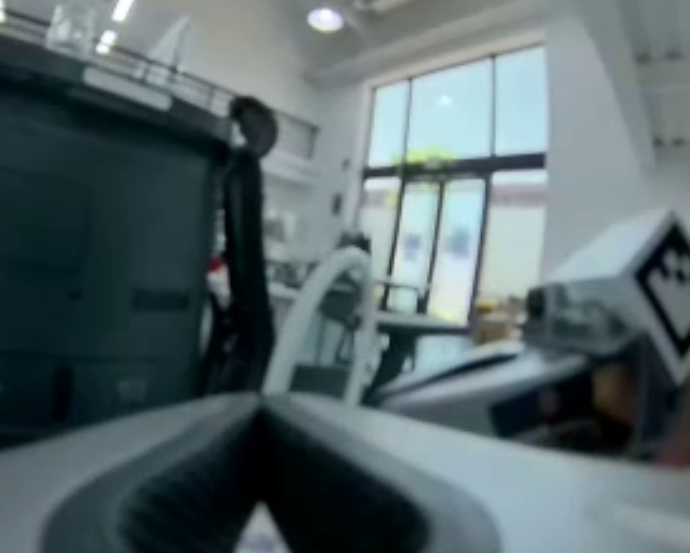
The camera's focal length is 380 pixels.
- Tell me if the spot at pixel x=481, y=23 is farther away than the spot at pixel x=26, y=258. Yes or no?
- Yes.
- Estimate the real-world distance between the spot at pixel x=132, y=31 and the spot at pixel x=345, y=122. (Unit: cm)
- ~414 centimetres.
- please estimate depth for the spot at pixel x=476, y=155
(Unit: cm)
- ~554 centimetres.
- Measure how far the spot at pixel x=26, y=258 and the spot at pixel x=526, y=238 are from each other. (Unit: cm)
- ~548 centimetres.
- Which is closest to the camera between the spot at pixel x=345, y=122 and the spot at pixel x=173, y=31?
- The spot at pixel x=173, y=31.
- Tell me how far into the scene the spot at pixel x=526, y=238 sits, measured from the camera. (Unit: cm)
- ~505 centimetres.
